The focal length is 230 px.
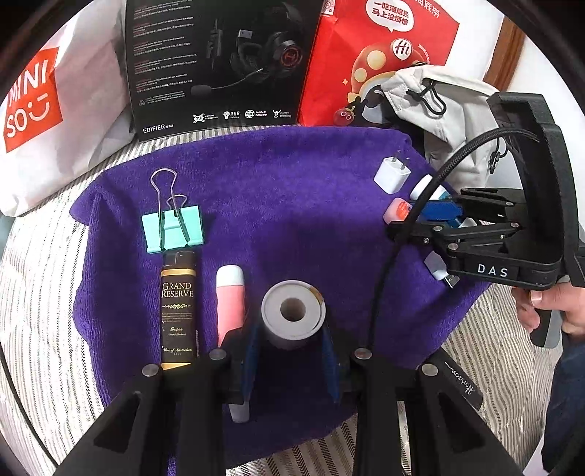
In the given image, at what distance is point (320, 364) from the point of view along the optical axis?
11.6 cm

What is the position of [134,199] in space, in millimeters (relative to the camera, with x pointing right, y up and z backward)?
(-120, 42, -140)

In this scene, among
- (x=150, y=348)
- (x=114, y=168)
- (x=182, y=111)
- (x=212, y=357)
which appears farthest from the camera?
(x=182, y=111)

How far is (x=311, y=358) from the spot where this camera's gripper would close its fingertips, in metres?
0.031

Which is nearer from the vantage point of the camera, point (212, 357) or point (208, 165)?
point (212, 357)

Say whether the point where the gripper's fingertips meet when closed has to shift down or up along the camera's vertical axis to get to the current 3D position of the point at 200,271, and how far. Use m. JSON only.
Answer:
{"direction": "up", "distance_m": 0.024}

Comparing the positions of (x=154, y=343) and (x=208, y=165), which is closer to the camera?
(x=154, y=343)

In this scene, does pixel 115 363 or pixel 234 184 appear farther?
pixel 234 184

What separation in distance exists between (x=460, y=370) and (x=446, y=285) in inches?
2.91

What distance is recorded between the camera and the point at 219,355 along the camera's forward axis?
0.245 ft

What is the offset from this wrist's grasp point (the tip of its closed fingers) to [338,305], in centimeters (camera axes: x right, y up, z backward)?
(3.2, 0.2, -0.8)

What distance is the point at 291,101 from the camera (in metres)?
0.236

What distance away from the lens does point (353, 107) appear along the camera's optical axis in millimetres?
240

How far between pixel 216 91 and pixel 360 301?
0.841 ft

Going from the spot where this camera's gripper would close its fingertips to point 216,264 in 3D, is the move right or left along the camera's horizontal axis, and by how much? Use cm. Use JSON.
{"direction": "left", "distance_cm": 4.6}

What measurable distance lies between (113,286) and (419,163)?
31.2 cm

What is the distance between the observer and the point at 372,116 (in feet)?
0.848

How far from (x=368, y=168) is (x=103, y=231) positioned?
0.253 metres

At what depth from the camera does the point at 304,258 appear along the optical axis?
6.01 inches

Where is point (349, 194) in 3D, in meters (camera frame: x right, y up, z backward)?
(0.056, 0.054, -0.197)

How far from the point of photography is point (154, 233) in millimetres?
129

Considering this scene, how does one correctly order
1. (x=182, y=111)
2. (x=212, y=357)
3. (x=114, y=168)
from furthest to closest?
(x=182, y=111) > (x=114, y=168) > (x=212, y=357)

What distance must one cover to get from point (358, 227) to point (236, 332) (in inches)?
5.09

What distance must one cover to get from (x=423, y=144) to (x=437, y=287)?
232 millimetres

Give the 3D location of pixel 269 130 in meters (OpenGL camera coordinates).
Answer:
(-0.018, 0.110, -0.180)

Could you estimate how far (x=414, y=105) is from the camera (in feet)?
0.631

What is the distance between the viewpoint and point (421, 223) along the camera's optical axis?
0.147m
